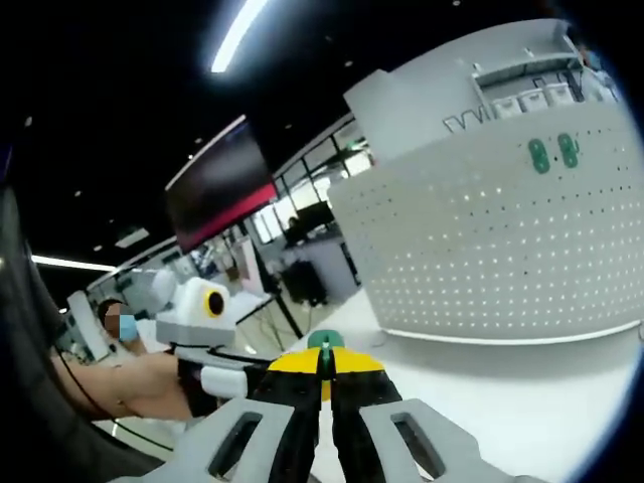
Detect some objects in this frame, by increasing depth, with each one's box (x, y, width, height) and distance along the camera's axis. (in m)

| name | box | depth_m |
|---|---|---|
| green round object | [307, 330, 37, 18] | 0.126 |
| large black screen | [166, 122, 110, 130] | 0.680 |
| black office chair | [281, 261, 46, 46] | 2.731 |
| black computer monitor | [297, 202, 37, 30] | 3.098 |

